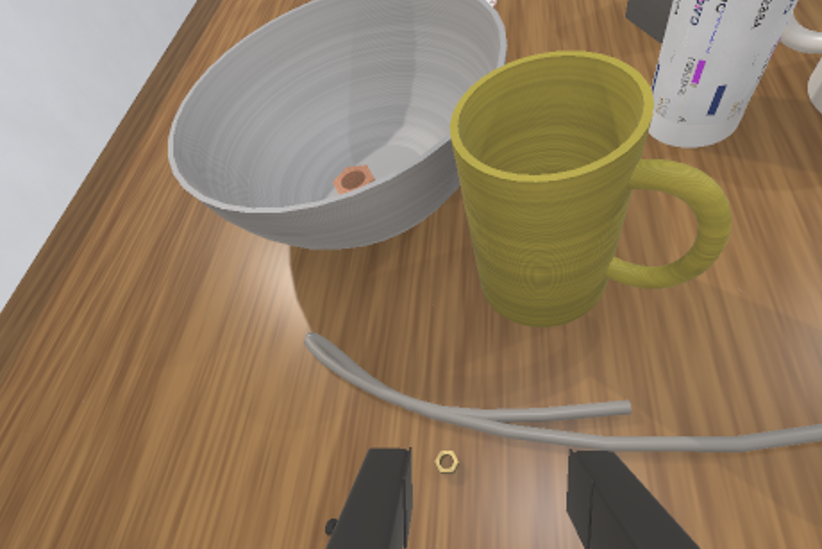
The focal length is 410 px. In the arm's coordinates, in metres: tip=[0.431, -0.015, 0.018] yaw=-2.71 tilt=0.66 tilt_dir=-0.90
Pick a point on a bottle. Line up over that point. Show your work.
Bottle: pixel (713, 61)
Spot straight below the gripper: (504, 502)
Error right in the image ≈ 0.117 m
Error up in the image ≈ 0.198 m
Image right, in the arm's axes = (cos(yaw), sin(yaw)) = (cos(-2.71), sin(-2.71)) = (-0.908, -0.418)
Image up, in the arm's axes = (-sin(yaw), cos(yaw)) = (0.418, -0.908)
Move = error right × image right + error up × image up = 0.117 × (-0.908, -0.418) + 0.198 × (0.418, -0.908) = (-0.023, -0.229) m
Target = tip + move = (0.431, -0.015) + (-0.023, -0.229) = (0.408, -0.244) m
Distance to move = √((-0.023)² + (-0.229)²) = 0.230 m
Already lined up (within 0.02 m)? 0.230 ≥ 0.02, so no
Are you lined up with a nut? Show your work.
Nut: pixel (440, 458)
Spot straight below the gripper: (504, 502)
Error right in the image ≈ -0.028 m
Error up in the image ≈ 0.018 m
Image right, in the arm's axes = (cos(yaw), sin(yaw)) = (cos(-2.71), sin(-2.71)) = (-0.908, -0.418)
Image up, in the arm's axes = (-sin(yaw), cos(yaw)) = (0.418, -0.908)
Move = error right × image right + error up × image up = -0.028 × (-0.908, -0.418) + 0.018 × (0.418, -0.908) = (0.033, -0.005) m
Target = tip + move = (0.431, -0.015) + (0.033, -0.005) = (0.464, -0.020) m
Distance to move = √(0.033² + (-0.005)²) = 0.033 m
Lined up (within 0.02 m)? 0.033 ≥ 0.02, so no
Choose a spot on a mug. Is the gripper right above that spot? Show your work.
Mug: pixel (572, 211)
Spot straight below the gripper: (504, 502)
Error right in the image ≈ 0.034 m
Error up in the image ≈ 0.085 m
Image right, in the arm's axes = (cos(yaw), sin(yaw)) = (cos(-2.71), sin(-2.71)) = (-0.908, -0.418)
Image up, in the arm's axes = (-sin(yaw), cos(yaw)) = (0.418, -0.908)
Move = error right × image right + error up × image up = 0.034 × (-0.908, -0.418) + 0.085 × (0.418, -0.908) = (0.005, -0.091) m
Target = tip + move = (0.431, -0.015) + (0.005, -0.091) = (0.436, -0.106) m
Distance to move = √(0.005² + (-0.091)²) = 0.091 m
Lined up (within 0.02 m)? 0.091 ≥ 0.02, so no
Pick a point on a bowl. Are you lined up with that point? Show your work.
Bowl: pixel (336, 115)
Spot straight below the gripper: (504, 502)
Error right in the image ≈ -0.106 m
Error up in the image ≈ 0.267 m
Image right, in the arm's axes = (cos(yaw), sin(yaw)) = (cos(-2.71), sin(-2.71)) = (-0.908, -0.418)
Image up, in the arm's axes = (-sin(yaw), cos(yaw)) = (0.418, -0.908)
Move = error right × image right + error up × image up = -0.106 × (-0.908, -0.418) + 0.267 × (0.418, -0.908) = (0.208, -0.198) m
Target = tip + move = (0.431, -0.015) + (0.208, -0.198) = (0.639, -0.213) m
Distance to move = √(0.208² + (-0.198)²) = 0.287 m
Lined up (within 0.02 m)? 0.287 ≥ 0.02, so no
